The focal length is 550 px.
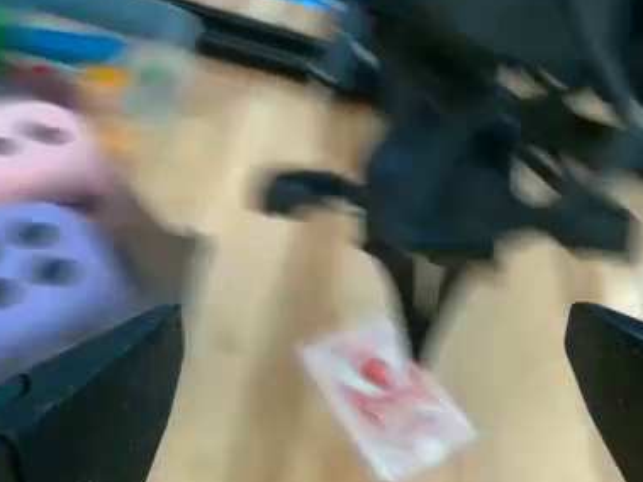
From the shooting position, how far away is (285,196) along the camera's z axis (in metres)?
0.281

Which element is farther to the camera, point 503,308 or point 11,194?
point 503,308

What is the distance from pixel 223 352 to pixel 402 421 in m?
0.117

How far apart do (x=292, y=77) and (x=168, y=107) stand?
159 millimetres

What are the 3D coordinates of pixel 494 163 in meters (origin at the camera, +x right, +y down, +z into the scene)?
(0.067, -0.030, 0.211)

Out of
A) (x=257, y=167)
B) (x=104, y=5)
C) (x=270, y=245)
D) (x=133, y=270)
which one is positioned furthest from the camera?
(x=104, y=5)

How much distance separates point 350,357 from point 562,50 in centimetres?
23.4

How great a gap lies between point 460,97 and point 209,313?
0.683ft

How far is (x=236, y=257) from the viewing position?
15.45 inches

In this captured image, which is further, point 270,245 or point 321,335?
point 270,245

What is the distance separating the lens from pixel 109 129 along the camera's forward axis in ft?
1.338

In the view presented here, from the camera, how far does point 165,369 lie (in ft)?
0.320

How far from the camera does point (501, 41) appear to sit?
176mm

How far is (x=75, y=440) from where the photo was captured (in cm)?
7.0

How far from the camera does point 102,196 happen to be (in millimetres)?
308

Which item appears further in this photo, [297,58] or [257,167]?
[297,58]

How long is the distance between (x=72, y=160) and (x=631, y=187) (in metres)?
0.540

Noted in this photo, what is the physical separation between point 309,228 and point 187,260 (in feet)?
0.503

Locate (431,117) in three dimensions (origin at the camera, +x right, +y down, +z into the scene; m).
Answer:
(0.048, -0.054, 0.238)

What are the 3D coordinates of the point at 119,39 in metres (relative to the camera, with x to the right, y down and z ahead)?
(-0.182, -0.181, 0.495)

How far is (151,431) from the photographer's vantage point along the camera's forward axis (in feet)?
0.303

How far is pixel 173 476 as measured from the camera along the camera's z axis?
0.284 metres

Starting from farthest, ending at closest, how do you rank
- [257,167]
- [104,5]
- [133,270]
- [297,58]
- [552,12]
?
1. [297,58]
2. [104,5]
3. [257,167]
4. [133,270]
5. [552,12]
